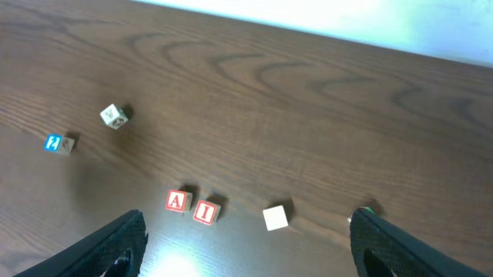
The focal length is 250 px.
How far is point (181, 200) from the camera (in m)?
0.395
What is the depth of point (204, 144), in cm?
44.5
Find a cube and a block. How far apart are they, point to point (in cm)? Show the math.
Cube: at (58, 145), depth ≈ 45.3 cm
Block: at (113, 116), depth ≈ 45.2 cm
Gap across the image ≈ 11.4 cm
Depth gap = 45.3 − 45.2 = 0.1 cm
Distance = √(gap across the image² + depth gap²) = √(11.4² + 0.1²) = 11.4 cm
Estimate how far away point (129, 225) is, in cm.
8.4
